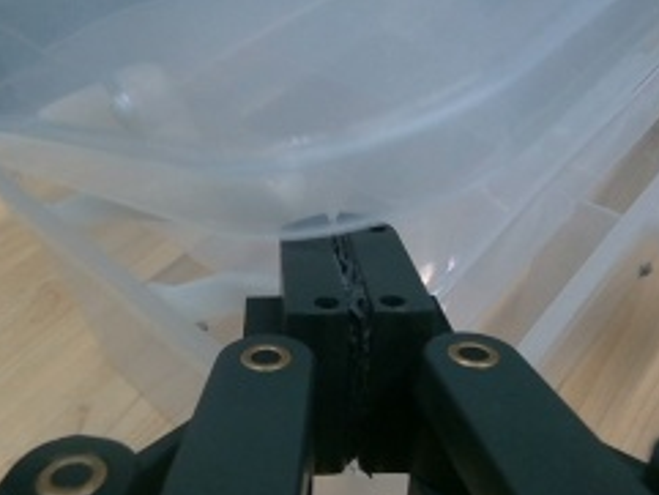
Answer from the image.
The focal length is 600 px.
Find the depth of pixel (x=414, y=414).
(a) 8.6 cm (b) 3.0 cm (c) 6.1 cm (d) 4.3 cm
a
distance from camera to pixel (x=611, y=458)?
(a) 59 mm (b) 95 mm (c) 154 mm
a
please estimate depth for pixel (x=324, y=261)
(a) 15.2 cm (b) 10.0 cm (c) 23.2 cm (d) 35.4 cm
b
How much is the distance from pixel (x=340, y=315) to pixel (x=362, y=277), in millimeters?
12 mm
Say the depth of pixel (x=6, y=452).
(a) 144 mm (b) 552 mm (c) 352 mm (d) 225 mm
d
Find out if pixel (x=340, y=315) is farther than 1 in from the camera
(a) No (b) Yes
b
